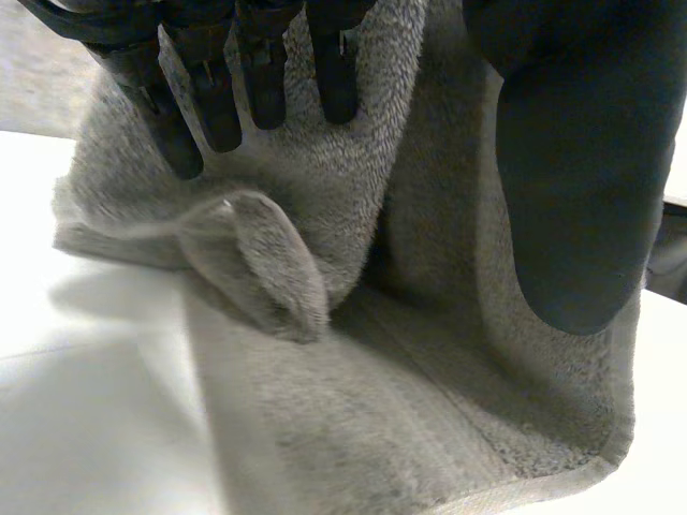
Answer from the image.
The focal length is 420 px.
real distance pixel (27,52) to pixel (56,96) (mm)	56
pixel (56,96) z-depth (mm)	572
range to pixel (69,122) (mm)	593
